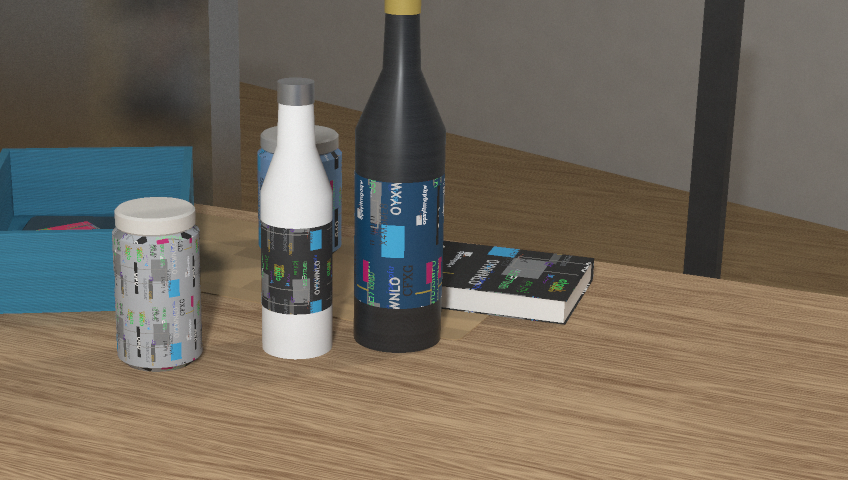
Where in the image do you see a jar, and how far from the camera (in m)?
(157,284), 1.193 m

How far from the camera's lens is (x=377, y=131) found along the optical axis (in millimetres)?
1216

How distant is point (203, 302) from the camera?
4.519 feet

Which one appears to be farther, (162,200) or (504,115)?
(504,115)

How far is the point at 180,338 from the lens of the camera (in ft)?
3.985

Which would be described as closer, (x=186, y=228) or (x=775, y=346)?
(x=186, y=228)

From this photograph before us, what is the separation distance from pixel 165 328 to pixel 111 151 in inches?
17.49

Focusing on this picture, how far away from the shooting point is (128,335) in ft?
3.977

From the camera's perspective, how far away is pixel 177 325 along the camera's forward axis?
3.968ft

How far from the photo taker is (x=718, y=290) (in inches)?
56.66

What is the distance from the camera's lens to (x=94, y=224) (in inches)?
61.18

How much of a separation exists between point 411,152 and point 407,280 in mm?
110

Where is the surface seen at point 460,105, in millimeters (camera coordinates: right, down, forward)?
(135, -497, 5515)

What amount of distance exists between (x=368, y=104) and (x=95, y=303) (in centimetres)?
32.2

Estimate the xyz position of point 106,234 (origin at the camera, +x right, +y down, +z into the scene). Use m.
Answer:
(-0.282, -0.005, 1.325)

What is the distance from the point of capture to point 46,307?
1.339 metres

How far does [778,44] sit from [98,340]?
3604 millimetres

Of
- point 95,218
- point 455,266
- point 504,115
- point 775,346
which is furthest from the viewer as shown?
point 504,115
